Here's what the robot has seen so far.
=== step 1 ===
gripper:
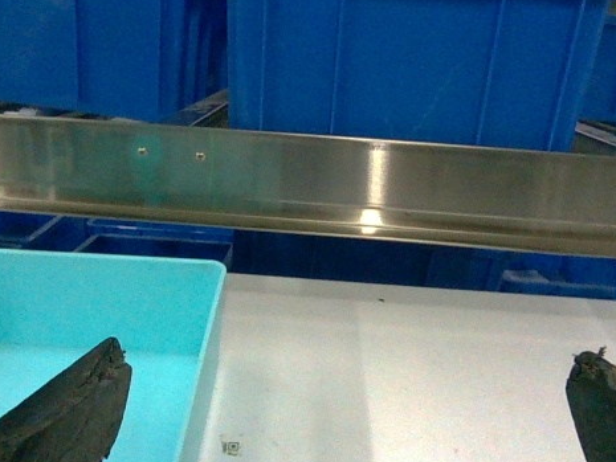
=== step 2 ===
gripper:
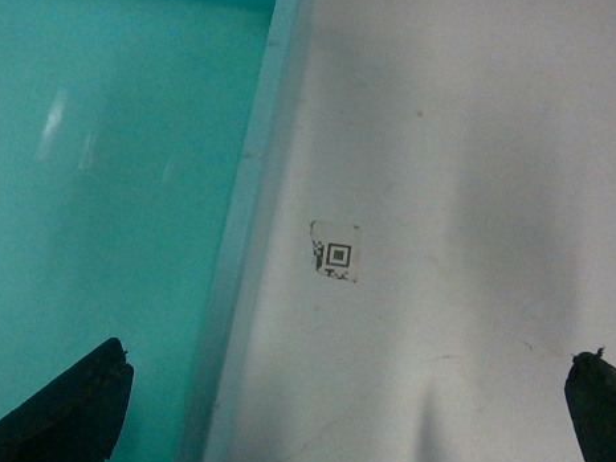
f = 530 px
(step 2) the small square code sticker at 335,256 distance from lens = 17.9 centimetres
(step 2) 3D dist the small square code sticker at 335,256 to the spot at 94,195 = 8.6 centimetres
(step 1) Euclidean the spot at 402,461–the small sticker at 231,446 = 13.1 centimetres
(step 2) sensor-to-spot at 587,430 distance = 9.4 centimetres
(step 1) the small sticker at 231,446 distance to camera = 40.1 centimetres
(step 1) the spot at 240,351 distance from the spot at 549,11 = 40.3 centimetres
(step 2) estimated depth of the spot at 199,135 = 19.3 centimetres
